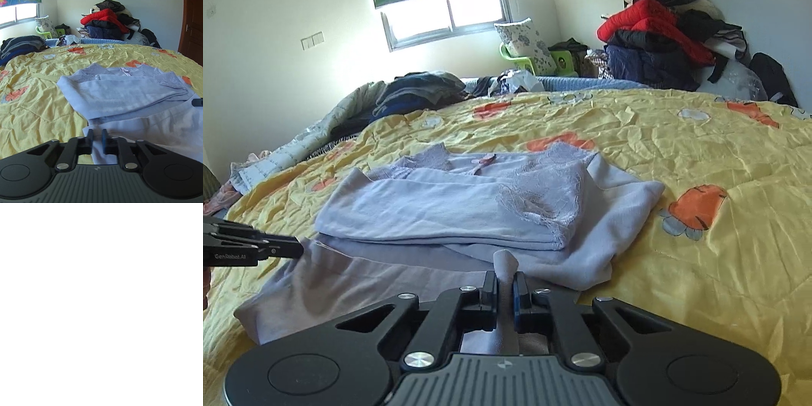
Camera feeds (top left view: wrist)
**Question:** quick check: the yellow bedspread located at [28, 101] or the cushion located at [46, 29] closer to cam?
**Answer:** yellow bedspread

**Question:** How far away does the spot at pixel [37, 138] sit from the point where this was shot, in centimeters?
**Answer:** 16.2

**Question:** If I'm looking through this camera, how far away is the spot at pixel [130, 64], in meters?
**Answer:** 0.417

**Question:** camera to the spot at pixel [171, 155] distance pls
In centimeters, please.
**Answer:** 6.2

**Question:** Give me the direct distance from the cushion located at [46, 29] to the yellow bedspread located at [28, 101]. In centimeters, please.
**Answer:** 199.4

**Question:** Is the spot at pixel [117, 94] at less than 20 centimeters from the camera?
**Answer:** No

